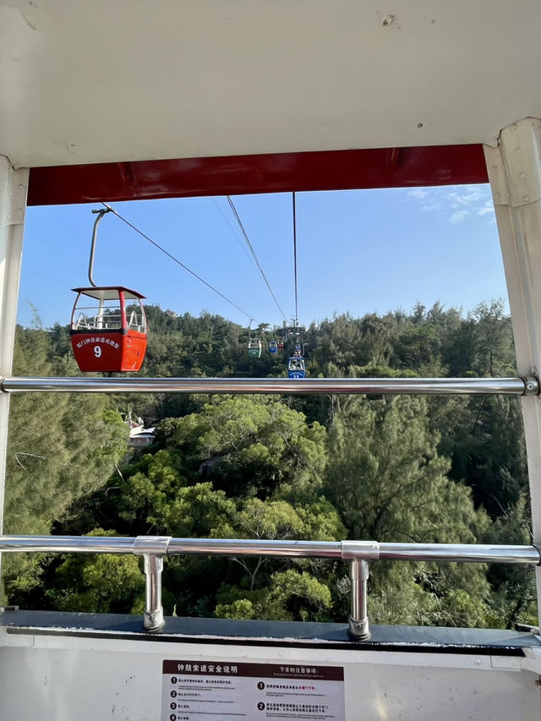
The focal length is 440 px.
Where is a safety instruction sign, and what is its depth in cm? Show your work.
Location: (249, 690)
Endpoints: (161, 690), (342, 692)
Size in the image = √((342 - 161)² + (692 - 690)²) = 181 px
Real size ≈ 35.4 cm
Depth = focal length · real size / size in the image = 440 · 35.4 / 181 = 86.1 cm
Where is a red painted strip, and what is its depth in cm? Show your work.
Location: (258, 175)
Endpoints: (31, 185), (484, 165)
Size in the image = √((484 - 31)² + (185 - 165)²) = 453 px
Real size ≈ 116.2 cm
Depth = focal length · real size / size in the image = 440 · 116.2 / 453 = 112.9 cm
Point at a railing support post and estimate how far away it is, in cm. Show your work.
Location: (152, 576)
Endpoints: (151, 536), (153, 630)
Size in the image = √((153 - 151)² + (630 - 536)²) = 94 px
Real size ≈ 18.5 cm
Depth = focal length · real size / size in the image = 440 · 18.5 / 94 = 86.6 cm
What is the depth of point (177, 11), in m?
0.74
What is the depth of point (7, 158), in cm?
105.1
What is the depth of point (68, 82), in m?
0.87
